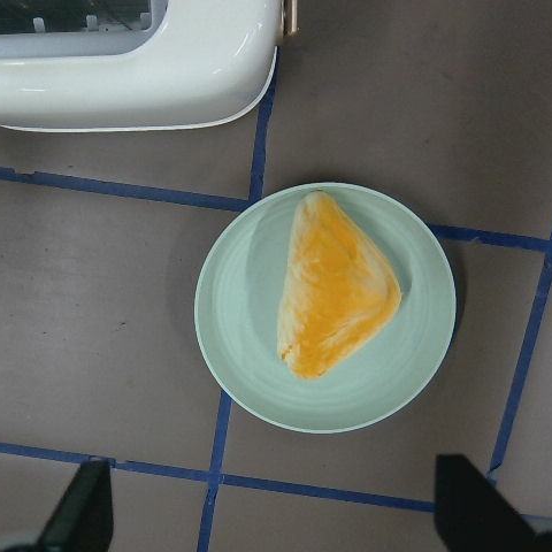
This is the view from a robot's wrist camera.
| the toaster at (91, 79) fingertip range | 190 mm |
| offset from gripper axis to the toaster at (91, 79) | left by 77 mm; up by 141 mm |
